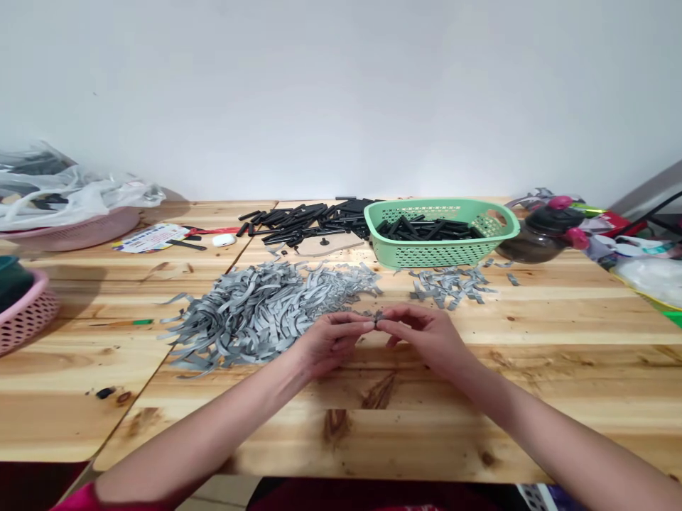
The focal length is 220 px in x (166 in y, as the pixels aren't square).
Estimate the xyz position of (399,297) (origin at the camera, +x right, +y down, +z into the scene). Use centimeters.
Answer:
(11.0, 10.4, 40.7)

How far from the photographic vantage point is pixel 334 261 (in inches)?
19.68

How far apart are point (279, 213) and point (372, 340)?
0.543 m

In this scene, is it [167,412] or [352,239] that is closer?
[167,412]

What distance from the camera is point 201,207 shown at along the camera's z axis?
0.780 meters

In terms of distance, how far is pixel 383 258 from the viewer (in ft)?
1.486

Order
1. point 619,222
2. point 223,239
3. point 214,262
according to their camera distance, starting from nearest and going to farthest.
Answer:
point 214,262 < point 223,239 < point 619,222

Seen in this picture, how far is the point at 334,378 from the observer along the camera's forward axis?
30.4 cm

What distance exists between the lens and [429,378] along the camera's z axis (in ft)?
0.958

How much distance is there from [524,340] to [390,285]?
0.375 meters

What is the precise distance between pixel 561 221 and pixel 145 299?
794 millimetres

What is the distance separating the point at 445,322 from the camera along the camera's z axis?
256mm

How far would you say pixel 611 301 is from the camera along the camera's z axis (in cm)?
37.1

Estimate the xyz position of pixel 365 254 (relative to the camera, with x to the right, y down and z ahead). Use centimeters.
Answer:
(6.0, -0.3, 51.3)

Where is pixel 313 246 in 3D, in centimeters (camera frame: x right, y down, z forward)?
(-6.4, -3.0, 53.8)

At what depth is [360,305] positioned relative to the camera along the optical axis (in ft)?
1.300

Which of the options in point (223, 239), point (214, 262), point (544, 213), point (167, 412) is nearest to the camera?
point (167, 412)

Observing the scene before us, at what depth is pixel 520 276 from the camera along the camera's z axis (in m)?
0.426

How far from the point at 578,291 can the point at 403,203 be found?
0.410 metres

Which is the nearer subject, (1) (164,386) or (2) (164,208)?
(1) (164,386)

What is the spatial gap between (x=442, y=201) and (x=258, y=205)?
1.853 feet

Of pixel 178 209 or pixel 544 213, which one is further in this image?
pixel 178 209

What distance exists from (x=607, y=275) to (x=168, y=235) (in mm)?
1050
